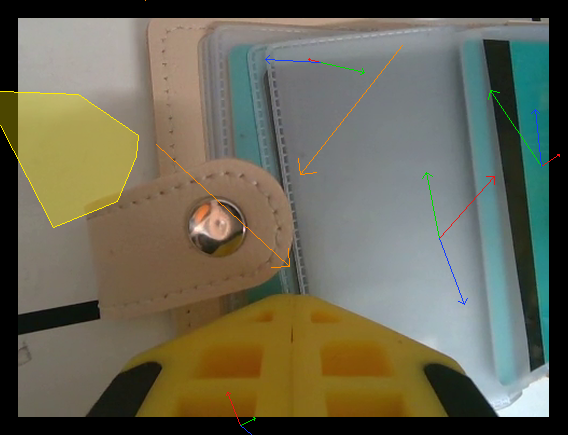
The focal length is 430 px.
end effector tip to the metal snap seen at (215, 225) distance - 36 mm
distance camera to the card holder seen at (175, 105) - 96 mm
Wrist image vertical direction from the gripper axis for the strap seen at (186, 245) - Up
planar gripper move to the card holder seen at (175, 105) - 26 mm to the left, 41 mm up
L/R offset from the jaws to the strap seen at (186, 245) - 18 mm to the left
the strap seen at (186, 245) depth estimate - 70 mm
